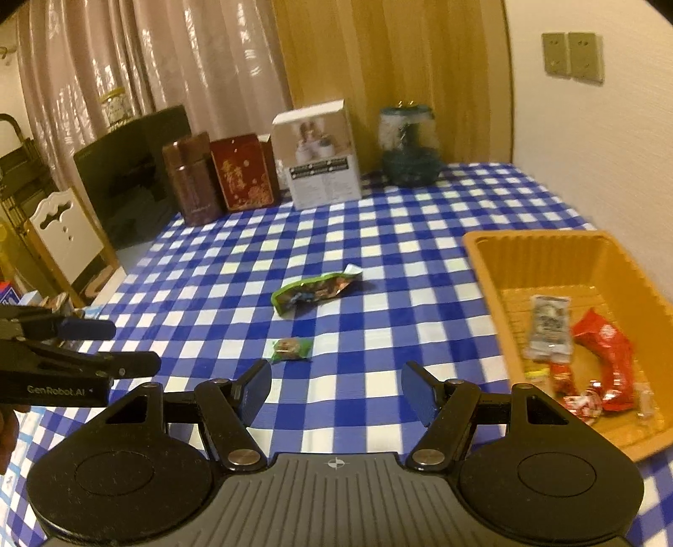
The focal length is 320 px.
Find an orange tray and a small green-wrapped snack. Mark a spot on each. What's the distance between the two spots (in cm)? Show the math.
Orange tray: at (585, 266), depth ≈ 29.4 cm
Small green-wrapped snack: at (314, 289), depth ≈ 35.9 cm
Difference across the image ≈ 33.1 cm
Depth difference = 35.9 − 29.4 = 6.5 cm
Straight-line distance = √(difference across the image² + depth difference²) = √(33.1² + 6.5²) = 33.7 cm
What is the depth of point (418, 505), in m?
0.044
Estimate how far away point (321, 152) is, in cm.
52.5
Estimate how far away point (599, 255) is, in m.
0.281
